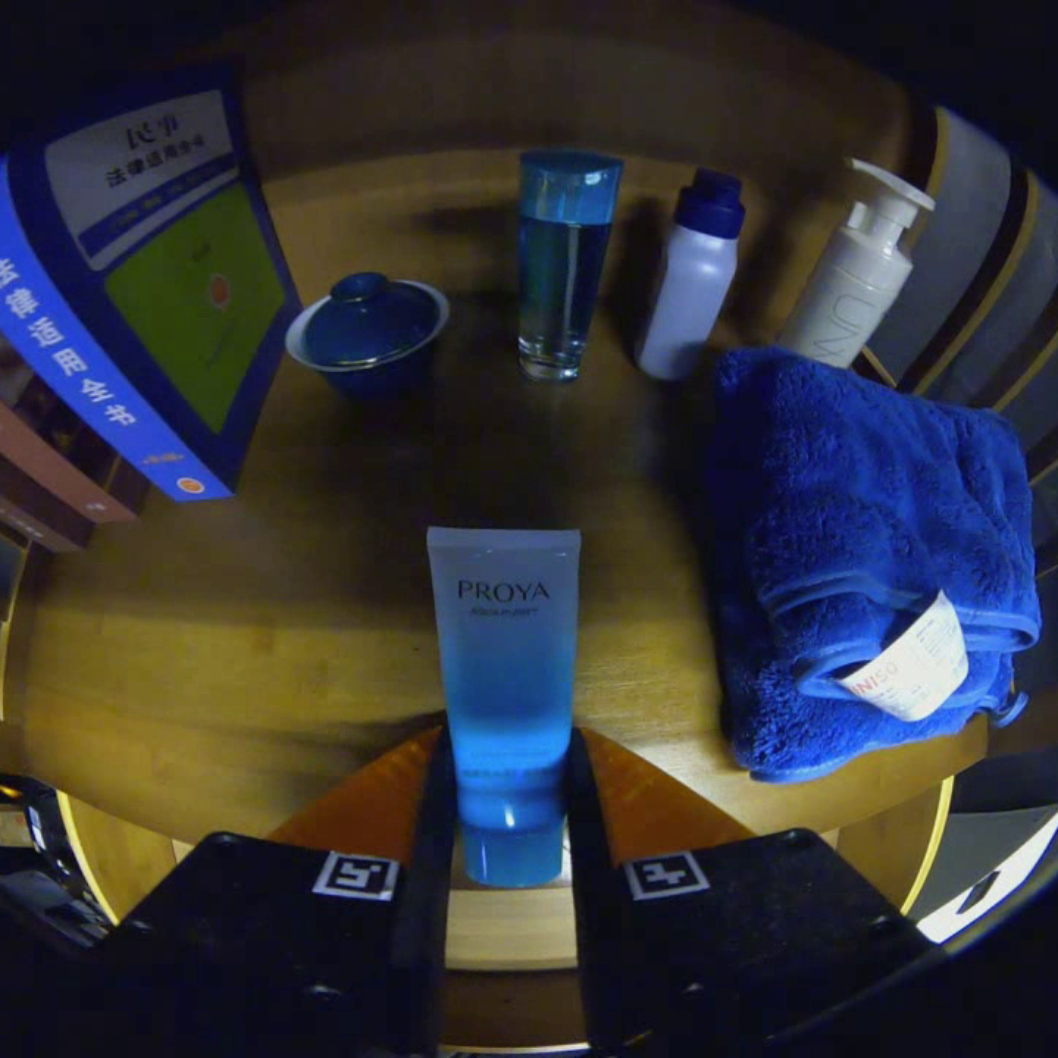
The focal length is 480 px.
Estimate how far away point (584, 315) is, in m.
0.193
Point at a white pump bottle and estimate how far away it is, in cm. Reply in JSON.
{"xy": [860, 274], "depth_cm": 14.3}
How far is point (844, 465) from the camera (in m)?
0.119
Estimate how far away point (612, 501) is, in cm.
20.1
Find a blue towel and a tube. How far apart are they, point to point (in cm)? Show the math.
Blue towel: pixel (873, 501), depth ~ 11.6 cm
Tube: pixel (500, 567), depth ~ 10.6 cm
Difference across the image ~ 11.4 cm
Depth difference = 11.6 - 10.6 = 1.0 cm
Straight-line distance = sqrt(difference across the image**2 + depth difference**2) = sqrt(11.4**2 + 1.0**2) = 11.4 cm
